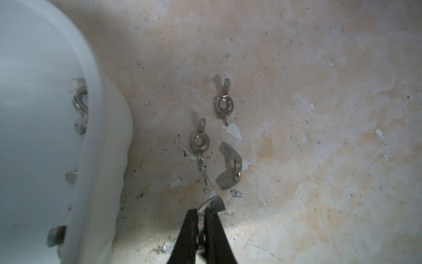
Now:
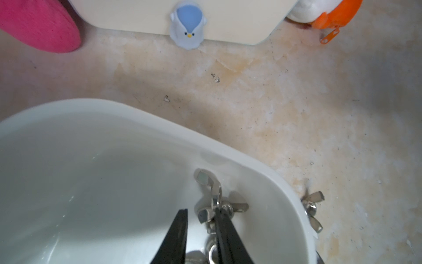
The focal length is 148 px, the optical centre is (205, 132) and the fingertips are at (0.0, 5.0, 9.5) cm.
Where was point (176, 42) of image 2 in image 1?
out of view
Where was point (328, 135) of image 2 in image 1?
[249, 18]
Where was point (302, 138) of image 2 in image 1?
[212, 27]
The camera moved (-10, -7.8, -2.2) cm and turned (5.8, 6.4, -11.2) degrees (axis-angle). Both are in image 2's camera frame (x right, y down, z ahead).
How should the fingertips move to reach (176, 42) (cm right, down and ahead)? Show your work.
Match in image 1: out of view, so can't triangulate
Depth ≈ 12.5 cm
Right of the camera ≈ -2.5 cm
Down from the camera ≈ -7.2 cm
Offset = (right, down, depth) - fingertips = (-2.5, -7.2, 12.5) - (0.0, 5.0, 9.5) = (-2.5, -12.2, 3.0) cm
If I closed now, would that point be between the fingertips? no
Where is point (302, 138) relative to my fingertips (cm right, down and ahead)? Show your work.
Match in image 1: (212, 27)
Lens distortion: small
Corrected for the turn = (212, 27) rotated by (-5.8, -6.4, 11.2) degrees = (213, 50)
Disparity in x = 213 - 302 = -89 px
Pixels from centre = 213 - 205 = 8 px
Depth = (focal length × move right - pixels from centre × move ahead) / disparity = (148 × (-10) - 8 × (-2.2)) / (-89) = (-1480 - (-17.6)) / (-89) = -1462.4 / (-89) = 16.4 cm
Right of the camera = (x - centre x) × depth / focal length = (302 - 205) × 16.4 / 148 = 10.7 cm
Down from the camera = (y - centre y) × depth / focal length = (138 - 132) × 16.4 / 148 = 0.7 cm
Offset = (right, down, depth) - fingertips = (10.7, 0.7, 16.4) - (0.0, 5.0, 9.5) = (10.7, -4.3, 6.9) cm
If I closed now, would that point be between the fingertips? no
